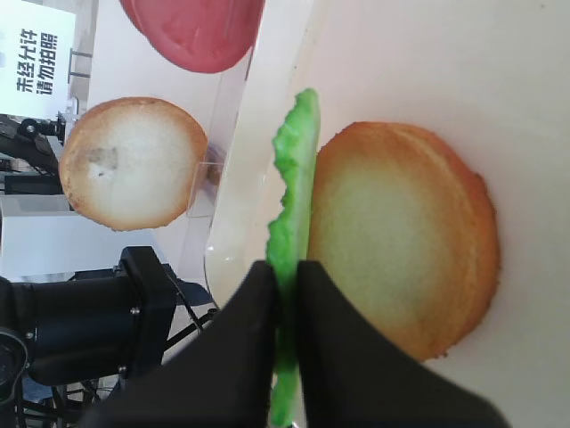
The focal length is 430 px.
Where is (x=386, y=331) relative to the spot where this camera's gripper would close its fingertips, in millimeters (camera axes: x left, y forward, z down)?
(-39, 48, 26)

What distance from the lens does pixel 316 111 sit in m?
0.133

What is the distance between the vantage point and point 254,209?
0.270m

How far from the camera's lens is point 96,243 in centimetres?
90.1

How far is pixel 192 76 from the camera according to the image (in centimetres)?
35.0

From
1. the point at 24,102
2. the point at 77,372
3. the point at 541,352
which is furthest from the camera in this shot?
the point at 24,102

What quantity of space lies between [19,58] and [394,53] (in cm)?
247.8

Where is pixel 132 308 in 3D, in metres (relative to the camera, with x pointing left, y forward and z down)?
(0.148, 0.416, 0.104)

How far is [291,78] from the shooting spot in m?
0.240

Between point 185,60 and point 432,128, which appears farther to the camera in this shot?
point 185,60

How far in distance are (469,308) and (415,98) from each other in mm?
83

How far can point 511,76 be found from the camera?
0.477 feet

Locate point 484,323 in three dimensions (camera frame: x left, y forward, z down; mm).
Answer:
(-69, 154, 43)

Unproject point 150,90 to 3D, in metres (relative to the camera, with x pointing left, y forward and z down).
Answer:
(0.135, 0.430, -0.108)

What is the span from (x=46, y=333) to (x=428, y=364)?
0.337m

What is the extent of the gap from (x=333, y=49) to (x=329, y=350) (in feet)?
0.562

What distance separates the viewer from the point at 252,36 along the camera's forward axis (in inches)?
10.01

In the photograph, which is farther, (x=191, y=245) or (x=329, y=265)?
(x=191, y=245)

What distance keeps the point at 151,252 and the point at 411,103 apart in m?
0.362

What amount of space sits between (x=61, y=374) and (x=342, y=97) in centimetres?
36.1

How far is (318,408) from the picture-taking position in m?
0.073

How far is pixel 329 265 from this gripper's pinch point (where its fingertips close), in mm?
76

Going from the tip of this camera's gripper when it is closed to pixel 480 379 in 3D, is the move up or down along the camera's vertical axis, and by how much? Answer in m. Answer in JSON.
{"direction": "down", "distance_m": 0.038}

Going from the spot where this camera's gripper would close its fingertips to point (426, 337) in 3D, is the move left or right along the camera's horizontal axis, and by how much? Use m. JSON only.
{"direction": "right", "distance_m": 0.050}

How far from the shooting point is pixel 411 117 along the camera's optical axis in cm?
17.7

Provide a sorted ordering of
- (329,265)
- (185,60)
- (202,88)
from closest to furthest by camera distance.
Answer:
(329,265), (185,60), (202,88)

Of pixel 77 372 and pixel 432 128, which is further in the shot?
pixel 77 372
